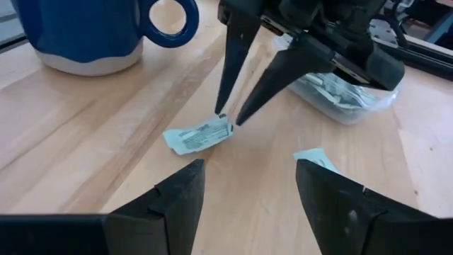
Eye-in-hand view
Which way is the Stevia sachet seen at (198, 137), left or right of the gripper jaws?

Pretty sure it's left.

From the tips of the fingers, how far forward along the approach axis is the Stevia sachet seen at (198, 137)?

Something like 8.6 centimeters.

